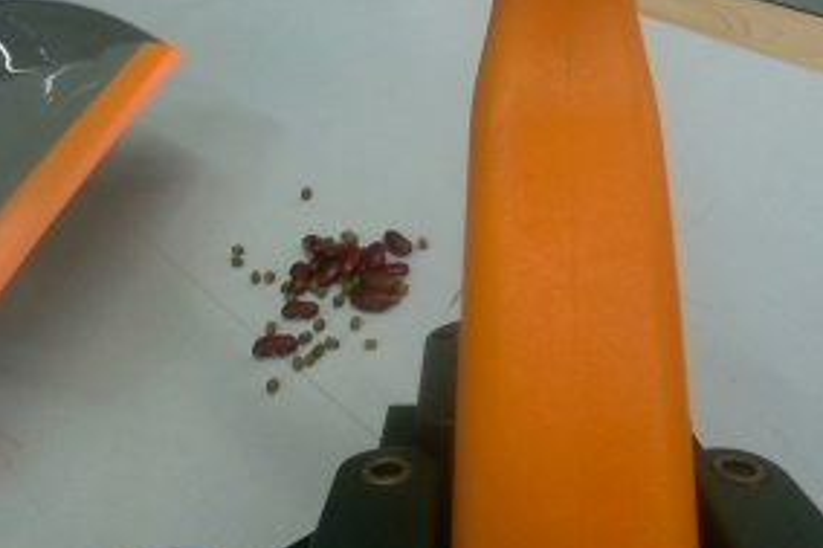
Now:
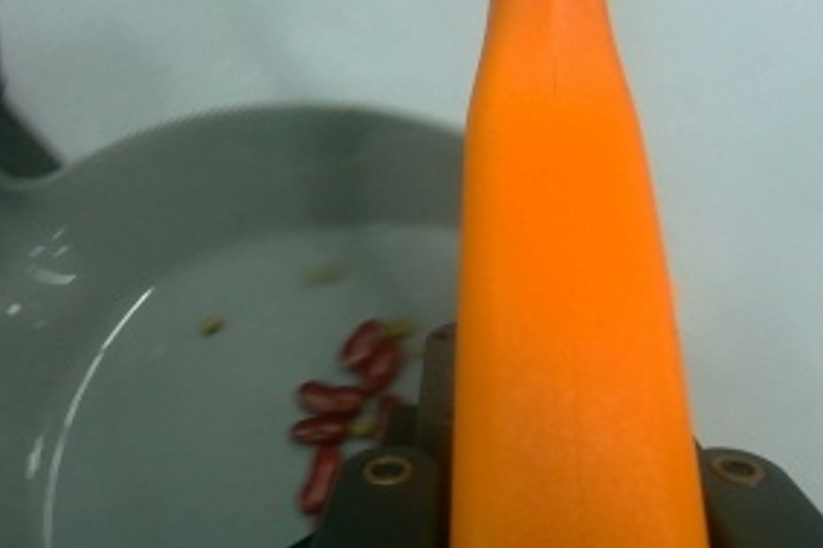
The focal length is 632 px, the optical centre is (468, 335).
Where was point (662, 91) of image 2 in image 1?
[275, 79]
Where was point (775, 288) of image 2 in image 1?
[336, 155]
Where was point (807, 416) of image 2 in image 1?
[349, 205]
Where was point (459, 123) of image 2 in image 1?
[149, 122]
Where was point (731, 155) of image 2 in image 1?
[315, 101]
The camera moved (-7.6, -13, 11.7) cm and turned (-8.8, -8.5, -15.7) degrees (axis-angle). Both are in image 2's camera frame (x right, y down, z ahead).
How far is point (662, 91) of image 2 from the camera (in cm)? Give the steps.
Match in image 1: (275, 79)
Lens distortion: small
Corrected for the turn = (275, 79) rotated by (8.8, 8.5, 15.7) degrees = (454, -66)
Disparity in x = 454 − 662 = -208 px
Pixels from centre = 454 − 468 = -14 px
Depth = (focal length × move right − pixels from centre × move ahead) ÷ disparity = (632 × (-7.6) − (-14) × 11.7) ÷ (-208) = (-4803.2 − (-163.8)) ÷ (-208) = -4639.4 ÷ (-208) = 22.3 cm
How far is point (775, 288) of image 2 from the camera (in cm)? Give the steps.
Match in image 1: (336, 155)
Lens distortion: small
Corrected for the turn = (336, 155) rotated by (8.8, 8.5, 15.7) degrees = (495, 31)
Disparity in x = 495 − 775 = -280 px
Pixels from centre = 495 − 468 = 27 px
Depth = (focal length × move right − pixels from centre × move ahead) ÷ disparity = (632 × (-7.6) − 27 × 11.7) ÷ (-280) = (-4803.2 − 315.9) ÷ (-280) = -5119.1 ÷ (-280) = 18.3 cm
